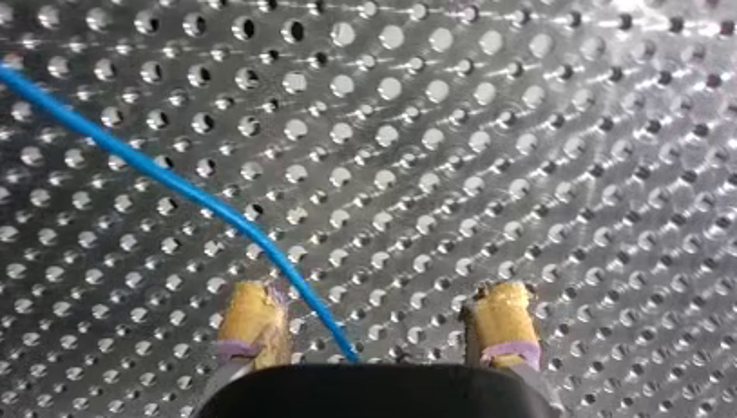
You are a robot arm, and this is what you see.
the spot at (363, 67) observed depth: 22.6 cm
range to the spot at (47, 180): 25.1 cm
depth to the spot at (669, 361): 26.7 cm
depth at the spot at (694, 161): 23.1 cm
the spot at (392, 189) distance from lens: 24.3 cm
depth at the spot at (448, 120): 23.1 cm
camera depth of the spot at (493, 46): 21.9 cm
